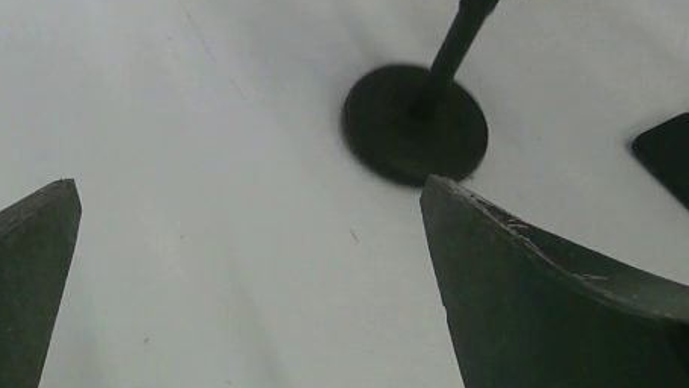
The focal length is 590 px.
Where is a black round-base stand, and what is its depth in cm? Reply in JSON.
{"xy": [409, 141], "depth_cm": 44.1}
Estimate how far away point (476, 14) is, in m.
0.359
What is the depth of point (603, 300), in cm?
7.4
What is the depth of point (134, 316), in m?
0.366
